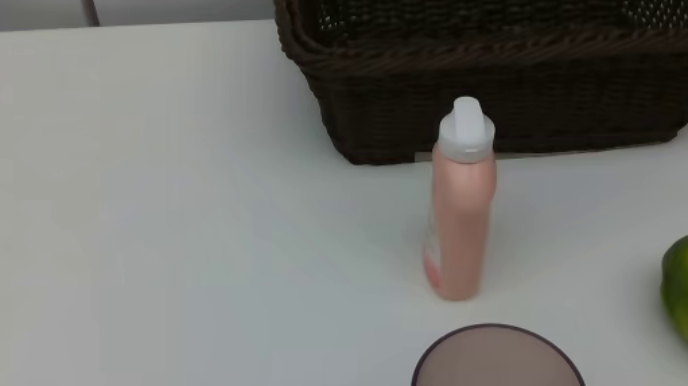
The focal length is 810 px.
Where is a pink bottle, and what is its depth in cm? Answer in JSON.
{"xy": [463, 160], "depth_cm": 40.8}
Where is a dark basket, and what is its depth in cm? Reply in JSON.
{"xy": [590, 46], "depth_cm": 46.5}
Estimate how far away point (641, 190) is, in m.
0.532
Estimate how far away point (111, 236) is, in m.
0.503
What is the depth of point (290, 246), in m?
0.499
